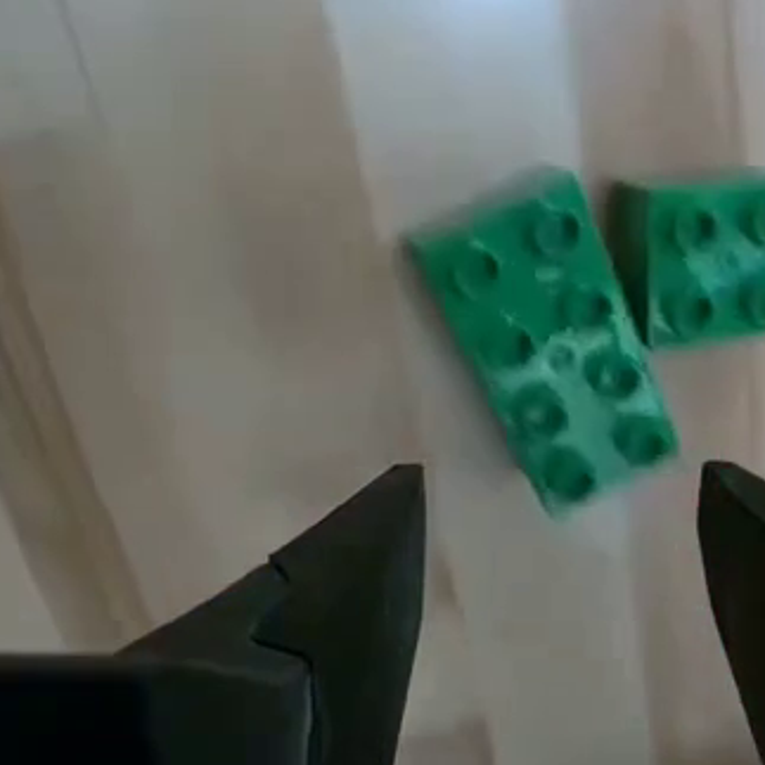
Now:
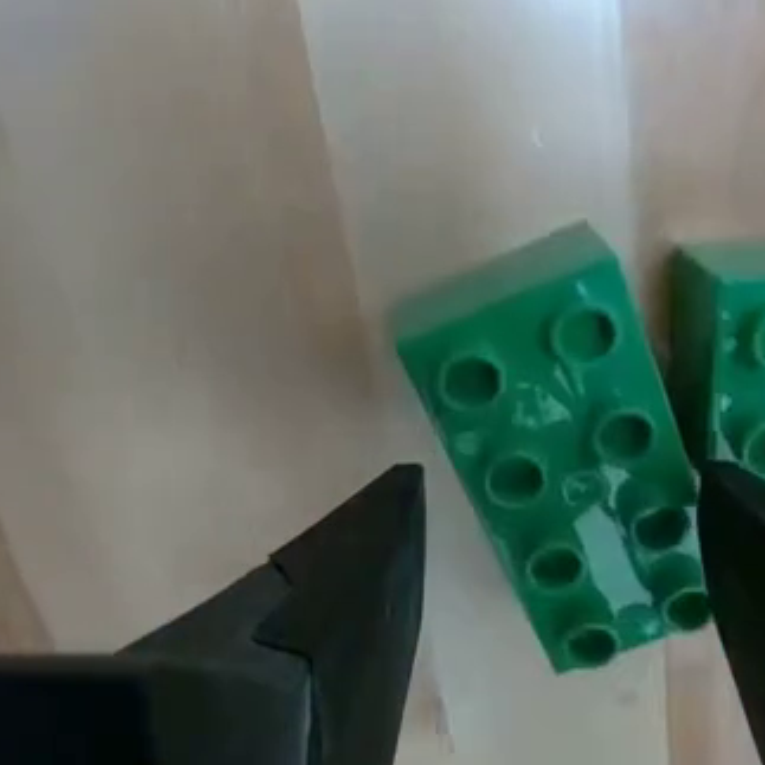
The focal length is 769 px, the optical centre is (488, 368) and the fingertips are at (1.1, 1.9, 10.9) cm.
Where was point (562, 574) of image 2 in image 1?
[548, 424]
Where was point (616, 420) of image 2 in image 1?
[584, 296]
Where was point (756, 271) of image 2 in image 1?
[673, 184]
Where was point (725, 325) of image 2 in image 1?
[654, 224]
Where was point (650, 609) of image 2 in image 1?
[617, 454]
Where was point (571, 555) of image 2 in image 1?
[556, 408]
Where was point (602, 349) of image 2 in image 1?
[571, 244]
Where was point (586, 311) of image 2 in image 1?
[558, 217]
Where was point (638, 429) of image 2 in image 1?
[600, 302]
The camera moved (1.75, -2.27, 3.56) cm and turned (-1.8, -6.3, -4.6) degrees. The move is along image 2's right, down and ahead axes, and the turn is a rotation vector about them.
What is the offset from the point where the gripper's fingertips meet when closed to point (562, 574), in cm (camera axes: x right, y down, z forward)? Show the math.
Match in image 1: (548, 424)
Lens distortion: small
With the camera's turn undone = (548, 424) rotated by (1.8, 6.3, 4.6) degrees = (630, 409)
Shift in y = 409 - 574 = -165 px
Pixels from centre = 409 - 368 = 41 px
Depth = (focal length * move down - pixels from centre * move ahead) / shift = (769 * (-2.27) - 41 * 3.56) / (-165) = (-1745.63 - 145.96) / (-165) = -1891.59 / (-165) = 11.5 cm
Right of the camera = (x - centre x) * depth / focal length = (562 - 488) * 11.5 / 769 = 1.1 cm
Down from the camera = (y - centre y) * depth / focal length = (574 - 368) * 11.5 / 769 = 3.1 cm
Offset = (right, down, depth) - fingertips = (1.1, 3.1, 11.5) - (1.1, 1.9, 10.9) = (0.0, 1.2, 0.6) cm
Between the fingers? maybe
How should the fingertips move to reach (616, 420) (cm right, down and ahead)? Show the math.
Match in image 1: (584, 296)
Lens distortion: small
With the camera's turn undone = (584, 296) rotated by (1.8, 6.3, 4.6) degrees = (678, 281)
Shift in y = 281 - 420 = -139 px
Pixels from centre = 281 - 368 = -87 px
Depth = (focal length * move down - pixels from centre * move ahead) / shift = (769 * (-2.27) - (-87) * 3.56) / (-139) = (-1745.63 - (-309.72)) / (-139) = -1435.91 / (-139) = 10.3 cm
Right of the camera = (x - centre x) * depth / focal length = (616 - 488) * 10.3 / 769 = 1.7 cm
Down from the camera = (y - centre y) * depth / focal length = (420 - 368) * 10.3 / 769 = 0.7 cm
Offset = (right, down, depth) - fingertips = (1.7, 0.7, 10.3) - (1.1, 1.9, 10.9) = (0.6, -1.2, -0.6) cm
Between the fingers? maybe
